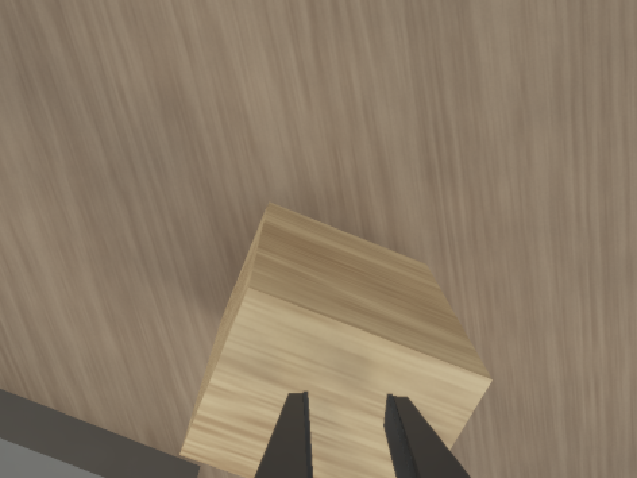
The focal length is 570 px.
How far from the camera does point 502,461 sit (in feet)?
0.853

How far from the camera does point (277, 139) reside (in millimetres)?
212

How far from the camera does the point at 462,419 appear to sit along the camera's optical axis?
0.153m

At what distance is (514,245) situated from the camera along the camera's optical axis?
0.747 feet

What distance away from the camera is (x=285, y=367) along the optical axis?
14.7 cm

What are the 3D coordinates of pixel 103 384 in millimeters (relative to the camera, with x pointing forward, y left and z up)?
(243, 94, -64)

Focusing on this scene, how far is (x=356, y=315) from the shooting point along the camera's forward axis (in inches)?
5.96

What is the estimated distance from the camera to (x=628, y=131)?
0.215m

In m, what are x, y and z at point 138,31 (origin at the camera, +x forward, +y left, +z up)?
(0.199, 0.064, 0.073)

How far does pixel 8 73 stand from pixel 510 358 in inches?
8.91

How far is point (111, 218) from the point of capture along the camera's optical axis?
0.722ft

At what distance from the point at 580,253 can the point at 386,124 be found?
0.305 feet

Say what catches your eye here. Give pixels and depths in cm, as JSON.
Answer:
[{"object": "block", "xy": [338, 350], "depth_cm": 14.5}]
